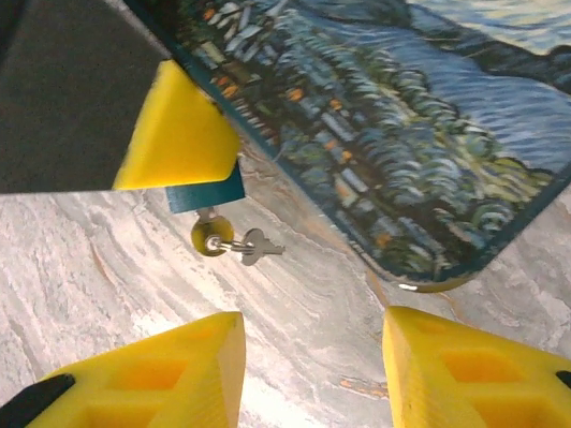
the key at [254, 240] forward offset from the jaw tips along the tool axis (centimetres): 7.9
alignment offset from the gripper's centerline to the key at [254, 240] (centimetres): left by 2.4, down by 3.1
